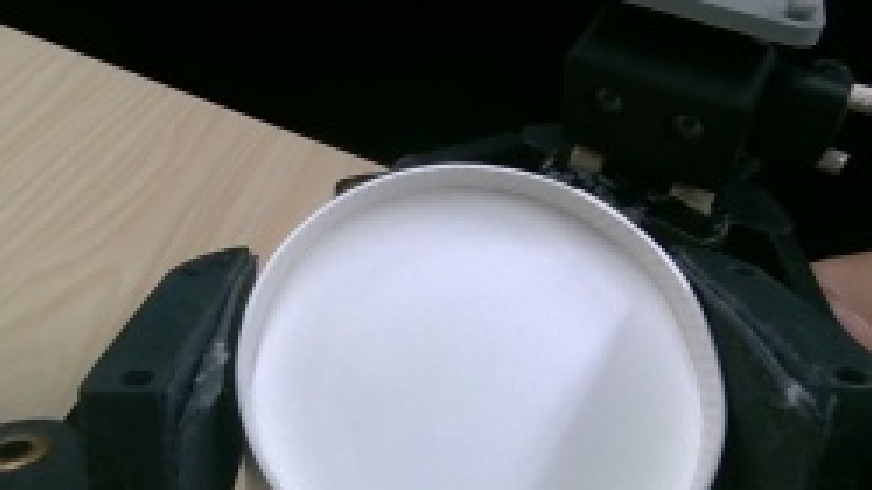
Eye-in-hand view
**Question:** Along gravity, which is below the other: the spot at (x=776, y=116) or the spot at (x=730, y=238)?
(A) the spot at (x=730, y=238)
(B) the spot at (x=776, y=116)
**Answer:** A

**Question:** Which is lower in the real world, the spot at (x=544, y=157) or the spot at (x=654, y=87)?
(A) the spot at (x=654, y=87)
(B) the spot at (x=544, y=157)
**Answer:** B

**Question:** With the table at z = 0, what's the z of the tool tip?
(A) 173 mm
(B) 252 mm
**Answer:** A

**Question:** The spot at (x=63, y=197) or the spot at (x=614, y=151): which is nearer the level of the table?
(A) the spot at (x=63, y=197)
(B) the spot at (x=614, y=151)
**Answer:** A

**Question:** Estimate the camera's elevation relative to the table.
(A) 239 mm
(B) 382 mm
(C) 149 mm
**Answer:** A

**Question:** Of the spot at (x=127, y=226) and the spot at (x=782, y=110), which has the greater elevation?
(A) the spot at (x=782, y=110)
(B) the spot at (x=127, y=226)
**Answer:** A

